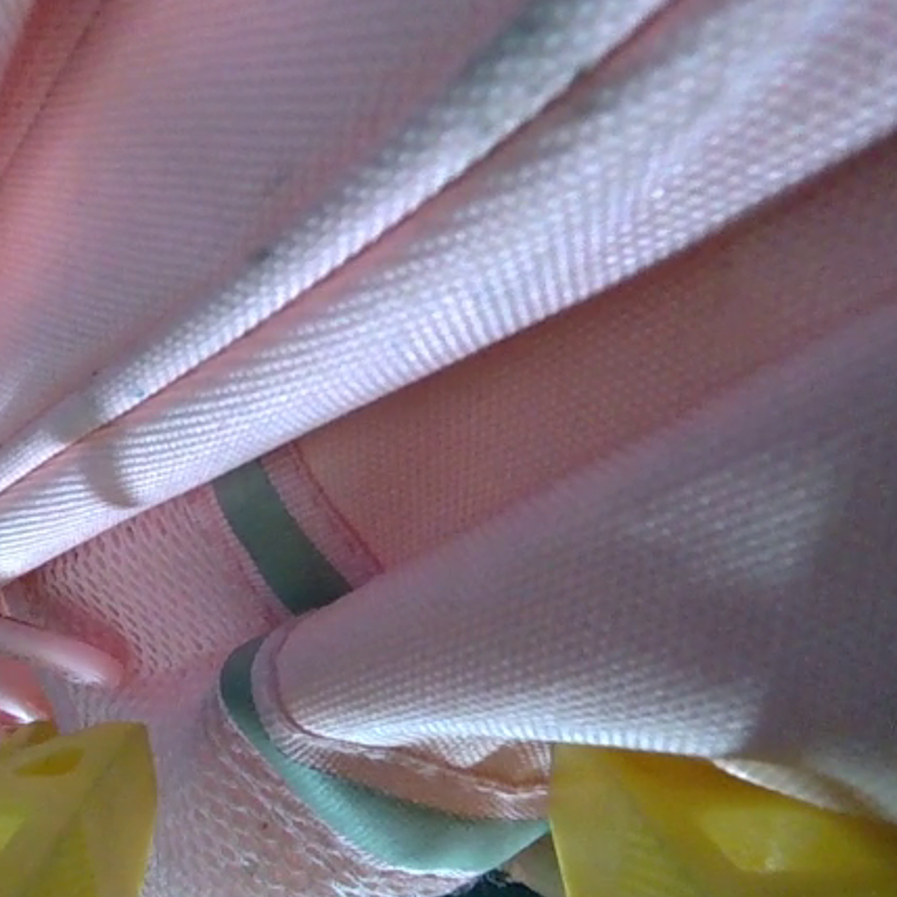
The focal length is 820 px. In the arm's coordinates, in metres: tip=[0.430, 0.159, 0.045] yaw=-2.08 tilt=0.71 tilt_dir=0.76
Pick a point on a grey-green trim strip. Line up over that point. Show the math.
Grey-green trim strip: pixel (408, 837)
Where the gripper would land: (351, 764)
Error right in the image ≈ 0.005 m
Error up in the image ≈ -0.010 m
Image right, in the arm's axes = (cos(yaw), sin(yaw)) = (cos(-2.08), sin(-2.08)) = (-0.487, -0.873)
Image up, in the arm's axes = (-sin(yaw), cos(yaw)) = (0.873, -0.487)
Move = error right · image right + error up · image up = 0.005 · (-0.487, -0.873) + (-0.010) · (0.873, -0.487) = (-0.011, 0.001) m
New position = tip + move = (0.430, 0.159) + (-0.011, 0.001) = (0.419, 0.160) m
Distance to move = √((-0.011)² + 0.001²) = 0.011 m
Lined up already (within 0.02 m)? 0.011 < 0.02, so yes
